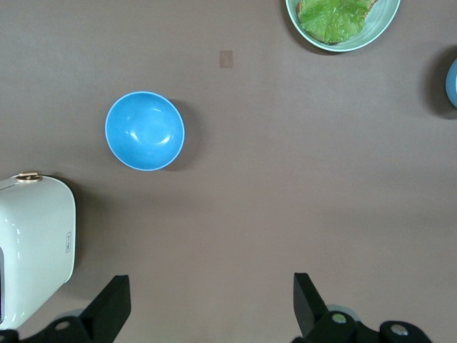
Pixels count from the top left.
how far left-right is the sky-blue bowl at <143, 124> relative to the hand
In inches, please.

It comes to 5.9 inches to the left.

how far do the fingers have to go forward to get to the sky-blue bowl at <143, 124>
In inches, please.

Approximately 14.1 inches.

